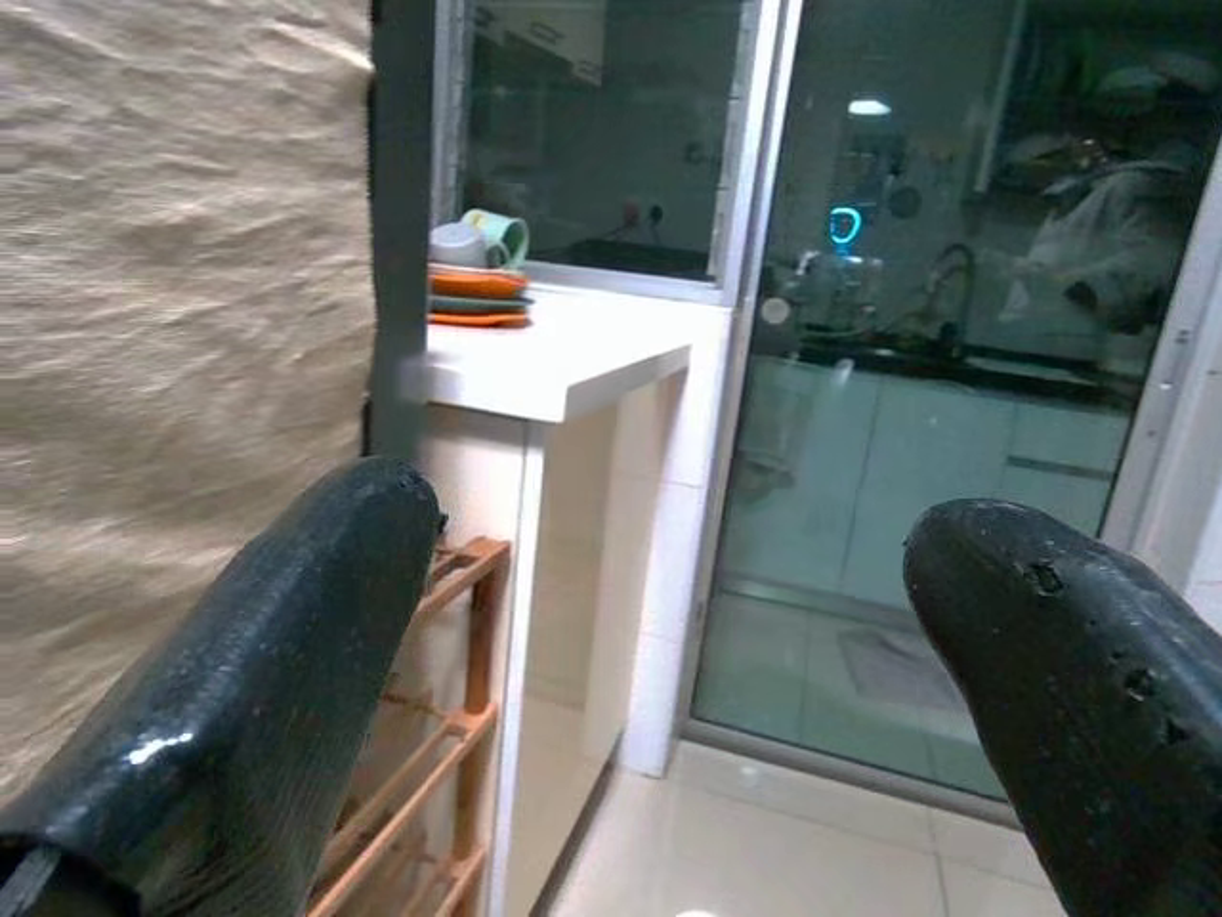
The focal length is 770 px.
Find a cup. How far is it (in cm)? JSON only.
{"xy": [506, 234], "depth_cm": 99.7}
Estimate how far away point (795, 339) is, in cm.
116.6
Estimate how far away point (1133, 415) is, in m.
1.06
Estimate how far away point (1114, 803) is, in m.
0.07
